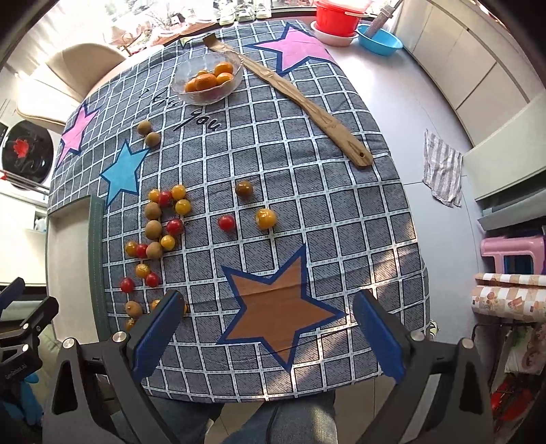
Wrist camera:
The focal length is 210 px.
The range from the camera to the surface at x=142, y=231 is 272 mm.
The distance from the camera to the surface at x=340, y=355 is 221 mm.
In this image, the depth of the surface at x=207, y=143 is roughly 279 mm.
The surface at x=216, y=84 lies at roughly 259 mm from the camera.
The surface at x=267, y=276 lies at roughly 247 mm from the camera.
